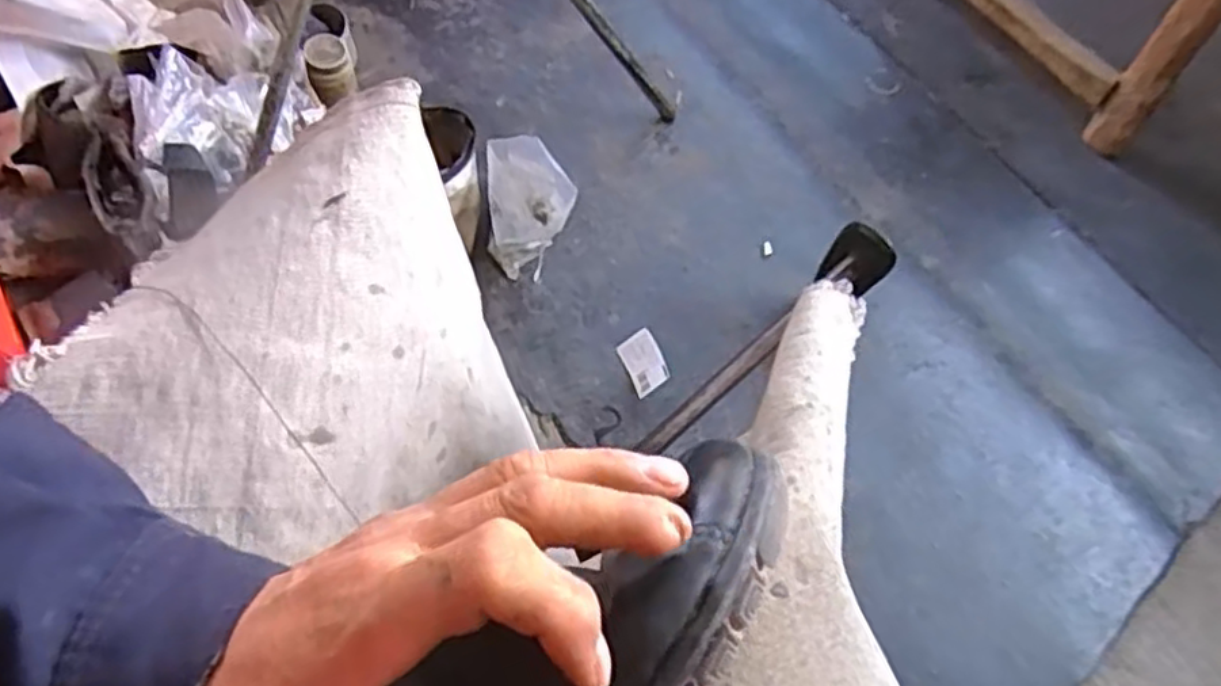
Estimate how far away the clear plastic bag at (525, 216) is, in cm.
85.4
